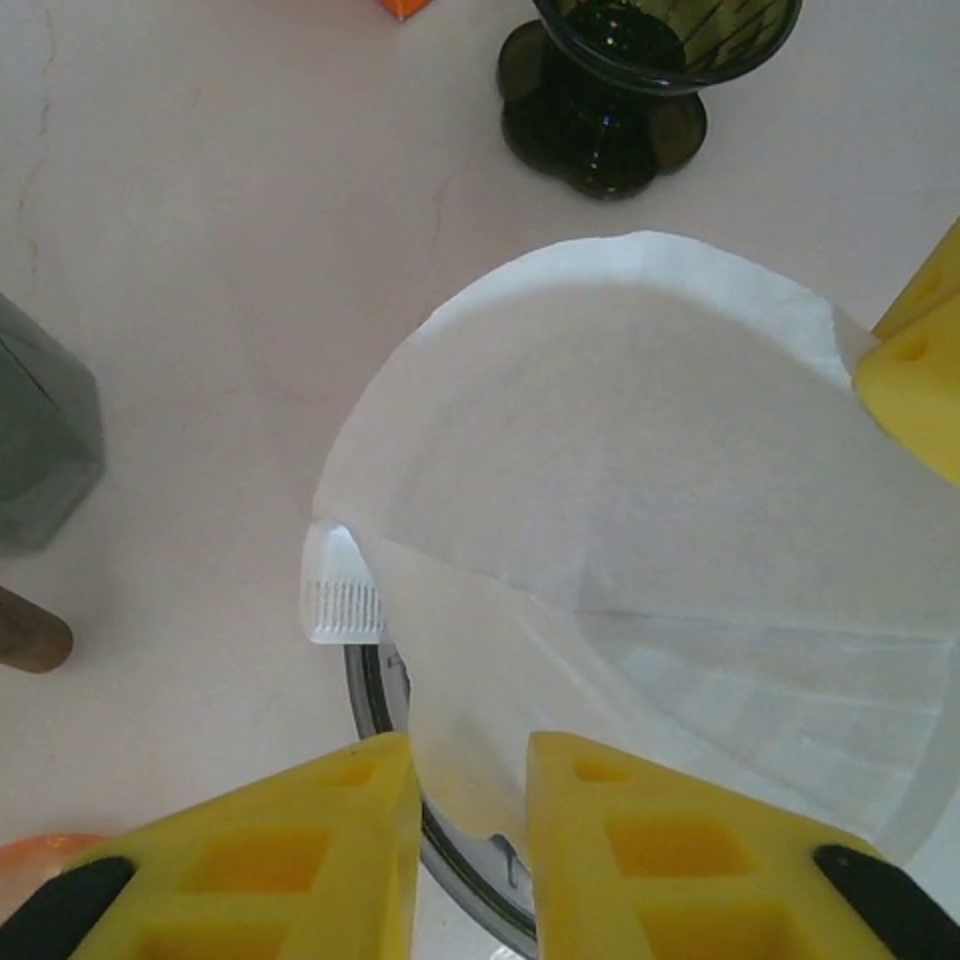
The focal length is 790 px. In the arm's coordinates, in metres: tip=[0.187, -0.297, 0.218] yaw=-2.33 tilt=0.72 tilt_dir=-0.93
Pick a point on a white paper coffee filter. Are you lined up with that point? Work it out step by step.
White paper coffee filter: pixel (627, 505)
Where the gripper would land, going straight down: (393, 717)
Gap right in the image ≈ 0.031 m
Gap up in the image ≈ 0.041 m
Image right, in the arm's axes = (cos(yaw), sin(yaw)) = (cos(-2.33), sin(-2.33)) = (-0.688, -0.725)
Image up, in the arm's axes = (-sin(yaw), cos(yaw)) = (0.725, -0.688)
Move = gap right · image right + gap up · image up = 0.031 · (-0.688, -0.725) + 0.041 · (0.725, -0.688) = (0.008, -0.051) m
Target = tip + move = (0.187, -0.297) + (0.008, -0.051) = (0.195, -0.348) m
Length of the move = √(0.008² + (-0.051)²) = 0.052 m
Lined up (within 0.02 m)? 0.052 ≥ 0.02, so no
